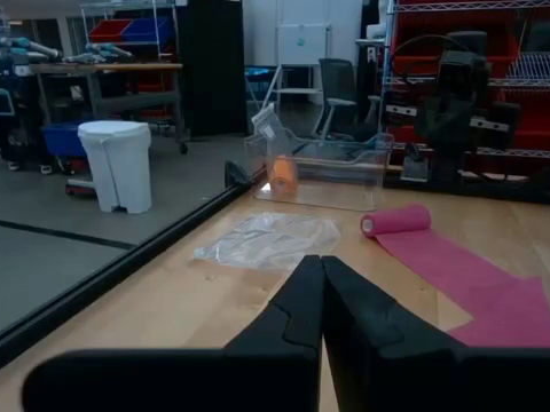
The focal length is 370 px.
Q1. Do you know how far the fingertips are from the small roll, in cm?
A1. 44 cm

